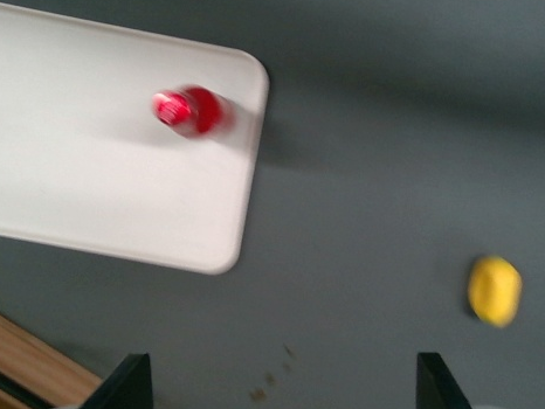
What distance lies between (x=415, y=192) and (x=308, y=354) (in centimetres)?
25.1

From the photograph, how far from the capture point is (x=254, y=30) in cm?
52.6

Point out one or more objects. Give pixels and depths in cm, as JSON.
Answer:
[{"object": "bottle", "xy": [191, 111], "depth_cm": 38.1}, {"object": "tray", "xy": [46, 150], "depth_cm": 55.4}]

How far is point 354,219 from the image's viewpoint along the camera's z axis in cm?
55.5

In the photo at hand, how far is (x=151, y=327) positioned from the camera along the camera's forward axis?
0.58 metres

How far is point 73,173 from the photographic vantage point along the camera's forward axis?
55.7cm

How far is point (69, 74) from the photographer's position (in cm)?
54.0

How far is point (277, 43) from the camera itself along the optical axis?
20.76 inches

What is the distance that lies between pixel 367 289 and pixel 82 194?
0.37 metres

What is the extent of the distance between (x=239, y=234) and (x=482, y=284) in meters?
0.31

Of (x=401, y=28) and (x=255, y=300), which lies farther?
(x=255, y=300)

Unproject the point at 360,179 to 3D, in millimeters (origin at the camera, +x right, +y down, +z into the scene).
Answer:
(108, -31, 547)

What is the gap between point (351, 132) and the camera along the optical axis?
53.9cm

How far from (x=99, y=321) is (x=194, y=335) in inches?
4.74

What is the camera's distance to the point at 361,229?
55.6cm

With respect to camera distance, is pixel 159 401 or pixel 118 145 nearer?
pixel 118 145

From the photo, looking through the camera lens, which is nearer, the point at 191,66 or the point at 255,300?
the point at 191,66

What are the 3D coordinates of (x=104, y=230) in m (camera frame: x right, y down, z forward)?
(-0.204, 0.032, 0.567)
